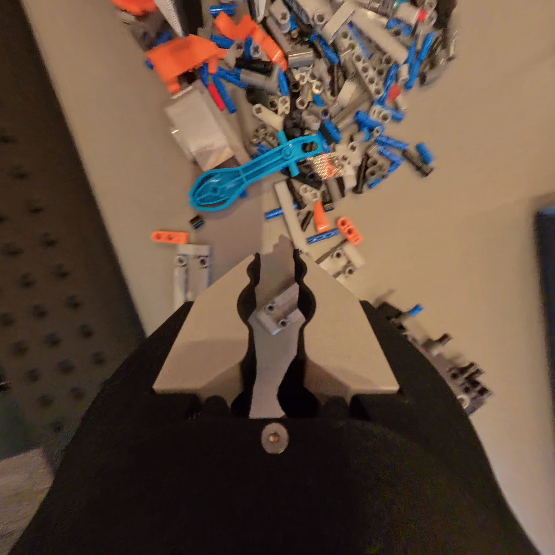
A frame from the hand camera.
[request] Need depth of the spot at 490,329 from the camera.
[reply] 7.6 inches.
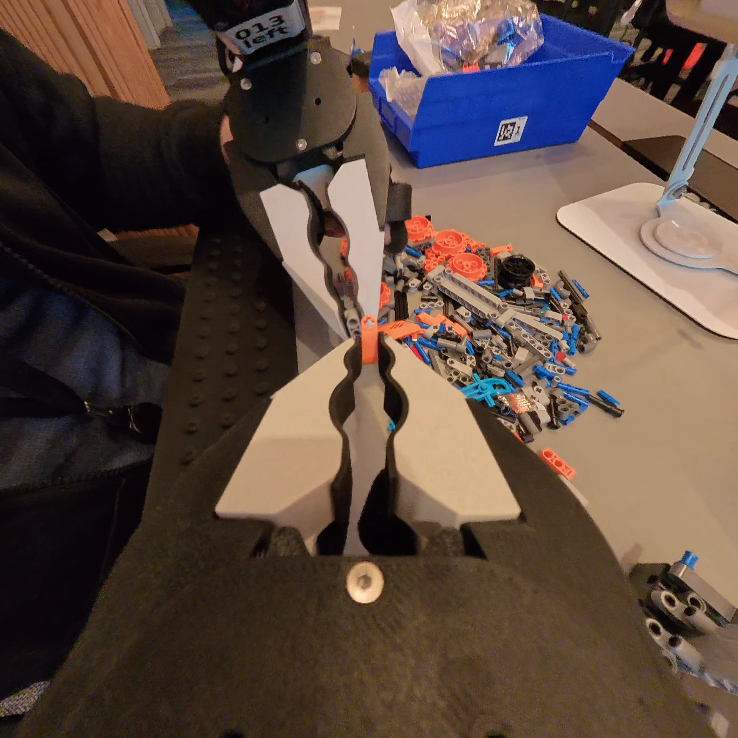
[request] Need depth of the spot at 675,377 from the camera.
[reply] 9.9 inches.
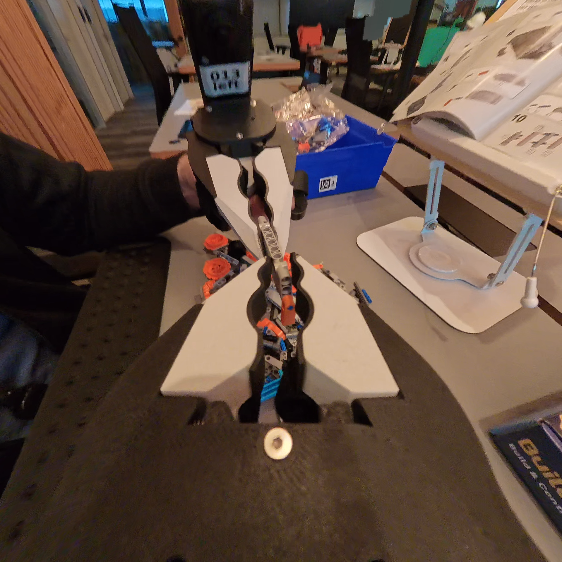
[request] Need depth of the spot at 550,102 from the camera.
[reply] 8.4 inches.
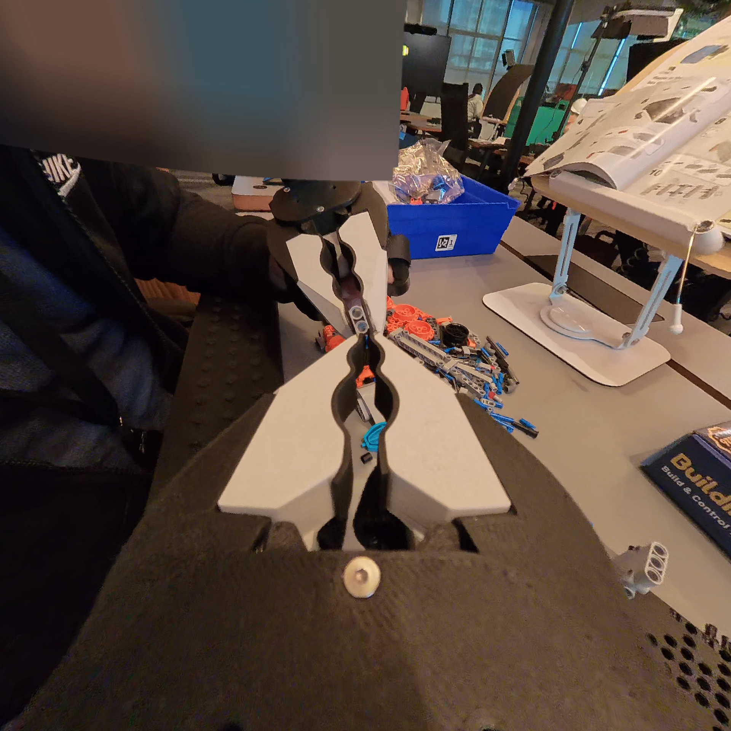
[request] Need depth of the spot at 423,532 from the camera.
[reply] 2.8 inches.
